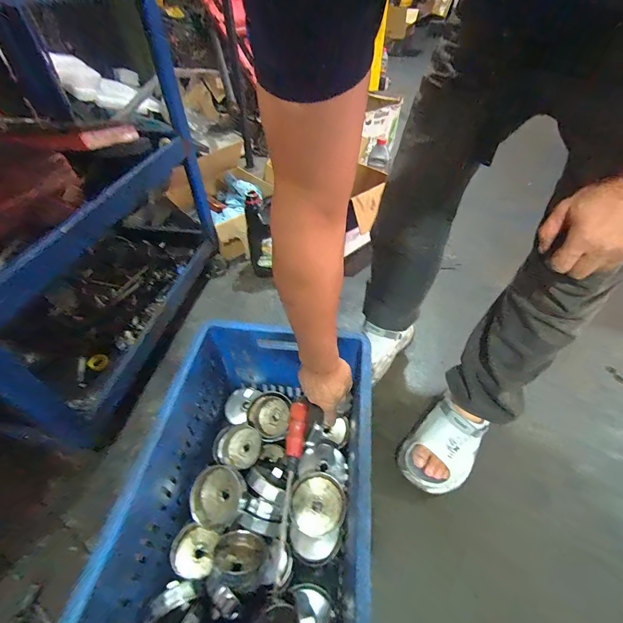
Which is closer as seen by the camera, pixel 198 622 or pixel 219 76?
pixel 198 622

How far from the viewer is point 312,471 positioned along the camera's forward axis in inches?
23.78

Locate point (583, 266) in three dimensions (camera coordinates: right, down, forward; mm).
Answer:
(342, -56, 402)

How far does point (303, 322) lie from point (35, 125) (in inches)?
46.92

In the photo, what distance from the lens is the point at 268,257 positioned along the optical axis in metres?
1.070

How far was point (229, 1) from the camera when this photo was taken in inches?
47.65

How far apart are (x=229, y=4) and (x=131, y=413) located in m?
1.451

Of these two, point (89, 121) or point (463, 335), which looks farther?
point (89, 121)

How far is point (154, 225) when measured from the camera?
126.6 cm

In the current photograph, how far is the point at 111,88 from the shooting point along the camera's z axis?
191.6 centimetres

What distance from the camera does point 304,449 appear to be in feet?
2.076

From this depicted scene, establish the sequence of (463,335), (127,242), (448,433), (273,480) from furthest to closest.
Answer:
1. (127,242)
2. (463,335)
3. (448,433)
4. (273,480)

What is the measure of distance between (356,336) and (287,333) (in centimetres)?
13.6

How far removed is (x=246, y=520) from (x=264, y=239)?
29.30 inches

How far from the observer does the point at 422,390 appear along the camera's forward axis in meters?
0.938

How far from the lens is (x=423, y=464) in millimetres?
669

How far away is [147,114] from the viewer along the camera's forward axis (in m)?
1.893

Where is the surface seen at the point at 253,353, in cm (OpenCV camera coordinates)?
(-12.2, 9.1, 70.0)

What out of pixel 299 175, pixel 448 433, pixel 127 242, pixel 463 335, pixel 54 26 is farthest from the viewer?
pixel 54 26

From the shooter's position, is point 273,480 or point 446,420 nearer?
point 273,480

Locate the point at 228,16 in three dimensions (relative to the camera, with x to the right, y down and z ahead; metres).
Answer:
(-0.309, -1.109, 1.232)

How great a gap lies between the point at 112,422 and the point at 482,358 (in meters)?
0.836

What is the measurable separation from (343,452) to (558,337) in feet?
1.439
